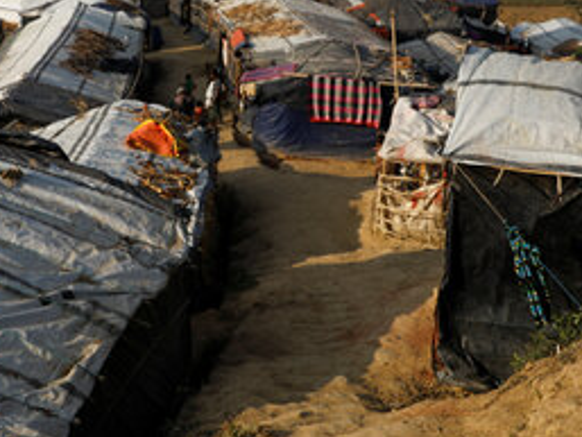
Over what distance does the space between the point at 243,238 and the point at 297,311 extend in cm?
351

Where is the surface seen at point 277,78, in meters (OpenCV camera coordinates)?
(-0.28, -3.02, 20.37)

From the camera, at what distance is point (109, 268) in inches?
362

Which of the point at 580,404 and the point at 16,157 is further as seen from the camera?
the point at 16,157

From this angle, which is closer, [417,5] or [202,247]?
[202,247]

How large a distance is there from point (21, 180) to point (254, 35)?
14.8 metres

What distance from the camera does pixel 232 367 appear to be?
1049cm

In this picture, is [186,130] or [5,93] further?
[5,93]

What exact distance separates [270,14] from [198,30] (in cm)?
821

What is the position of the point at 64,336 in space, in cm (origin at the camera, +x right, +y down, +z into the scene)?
(-188, 99, 788)

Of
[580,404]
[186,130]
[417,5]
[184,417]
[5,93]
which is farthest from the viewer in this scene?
[417,5]

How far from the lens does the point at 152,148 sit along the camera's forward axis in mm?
13714

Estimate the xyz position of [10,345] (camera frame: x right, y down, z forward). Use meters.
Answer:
(-2.24, 1.02, 7.57)

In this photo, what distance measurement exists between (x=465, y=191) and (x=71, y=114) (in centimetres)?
1079

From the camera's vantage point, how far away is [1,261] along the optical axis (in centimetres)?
862

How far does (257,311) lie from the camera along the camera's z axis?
487 inches

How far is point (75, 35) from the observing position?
24323 mm

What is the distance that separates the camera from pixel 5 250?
884cm

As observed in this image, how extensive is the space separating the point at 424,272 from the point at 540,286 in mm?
3746

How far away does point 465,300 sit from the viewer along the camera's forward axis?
9.92 metres

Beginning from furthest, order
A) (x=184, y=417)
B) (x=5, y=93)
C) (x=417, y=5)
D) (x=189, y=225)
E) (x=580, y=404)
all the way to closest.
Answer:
(x=417, y=5)
(x=5, y=93)
(x=189, y=225)
(x=184, y=417)
(x=580, y=404)

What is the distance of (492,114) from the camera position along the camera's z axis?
386 inches

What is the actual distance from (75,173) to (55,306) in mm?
3287
